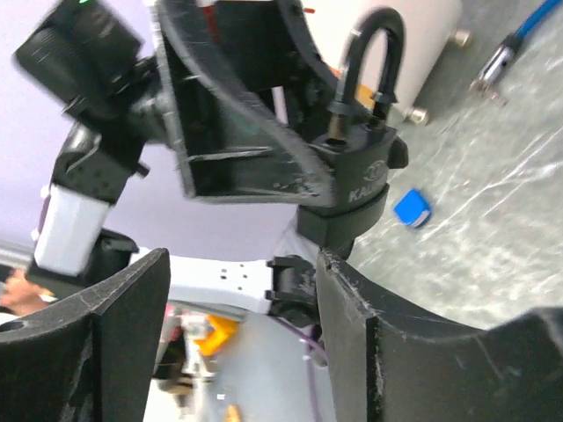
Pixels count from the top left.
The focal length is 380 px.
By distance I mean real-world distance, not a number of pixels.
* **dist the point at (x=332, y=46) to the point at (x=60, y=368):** 498 mm
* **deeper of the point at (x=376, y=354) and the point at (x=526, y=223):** the point at (x=526, y=223)
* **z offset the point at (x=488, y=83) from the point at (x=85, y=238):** 110 mm
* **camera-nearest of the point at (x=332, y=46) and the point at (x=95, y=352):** the point at (x=95, y=352)
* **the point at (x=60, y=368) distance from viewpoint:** 65 mm
